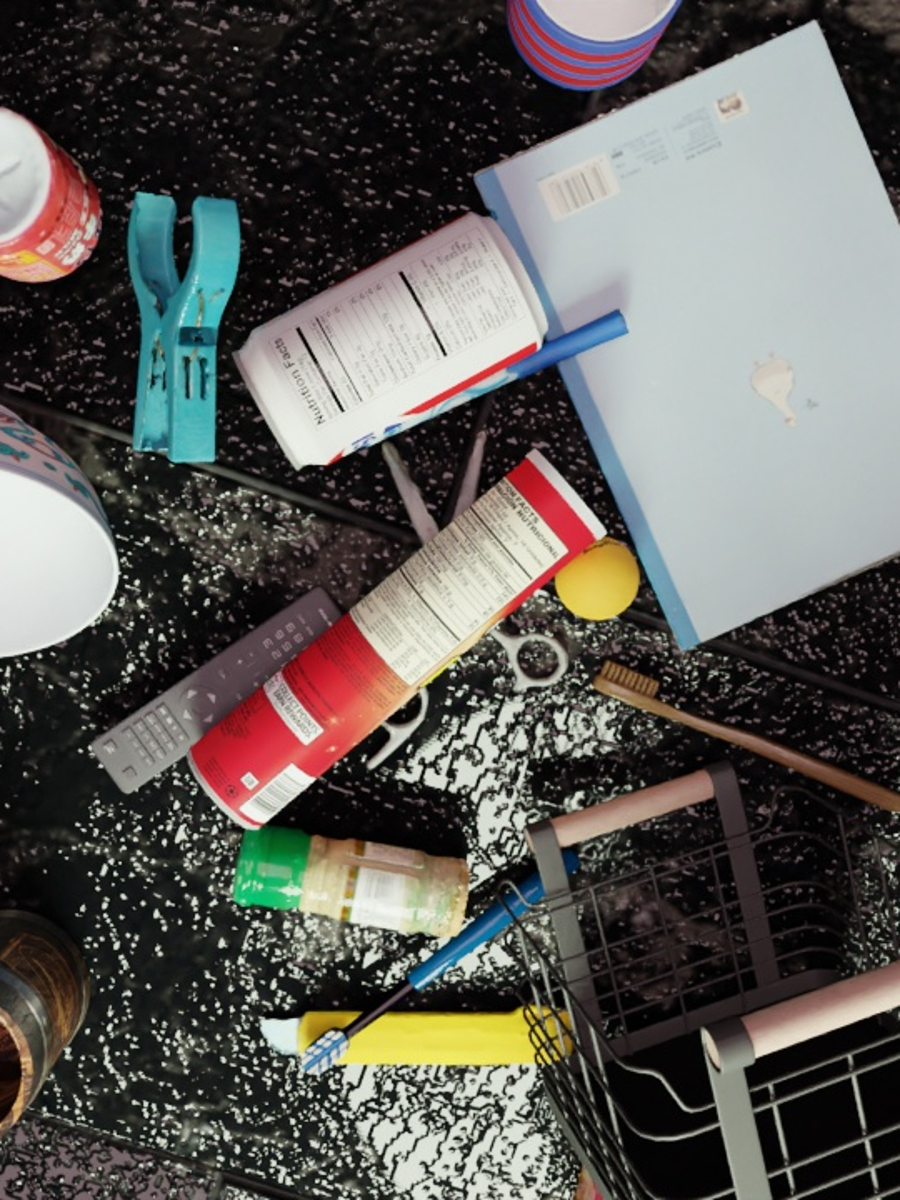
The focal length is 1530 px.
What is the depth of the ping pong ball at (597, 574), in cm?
73.1
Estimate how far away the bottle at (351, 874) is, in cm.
73.8
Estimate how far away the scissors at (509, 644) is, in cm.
74.2
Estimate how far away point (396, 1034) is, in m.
0.751
